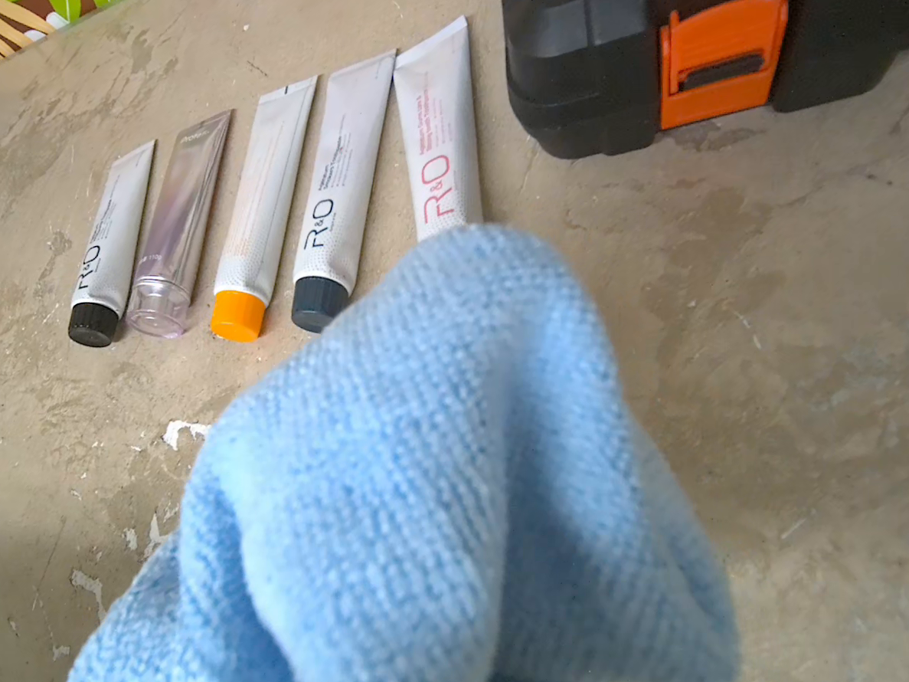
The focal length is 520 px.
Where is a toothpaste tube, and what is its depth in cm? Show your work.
Location: (431, 74)
Edges: (402, 132), (474, 126)
Apparent size = √((474 - 402)² + (132 - 126)²) = 72 px
Physical size ≈ 3.9 cm
Depth = focal length × physical size / apparent size = 520 × 3.9 / 72 = 28.2 cm
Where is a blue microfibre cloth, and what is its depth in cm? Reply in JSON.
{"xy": [436, 559], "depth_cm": 6.2}
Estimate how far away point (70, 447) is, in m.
0.365
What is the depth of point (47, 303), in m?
0.426
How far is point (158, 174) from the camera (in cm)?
40.2
